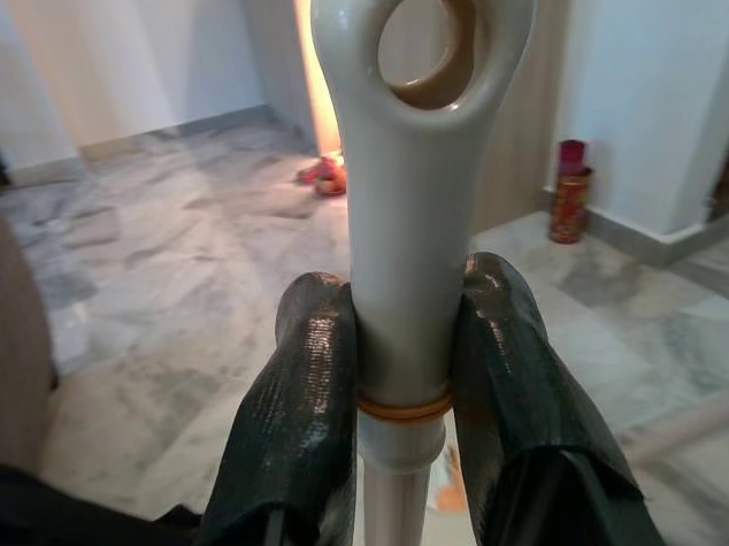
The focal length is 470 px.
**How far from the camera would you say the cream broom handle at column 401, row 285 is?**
I'd say 7.6 centimeters.

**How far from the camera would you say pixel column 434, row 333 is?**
I'd say 8.2 centimeters.

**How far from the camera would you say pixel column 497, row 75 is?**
I'd say 6.3 centimeters.

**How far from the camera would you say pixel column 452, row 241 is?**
I'd say 7.5 centimeters.

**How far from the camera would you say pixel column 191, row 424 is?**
I'd say 104.4 centimeters.

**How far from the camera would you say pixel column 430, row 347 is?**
I'd say 8.4 centimeters.

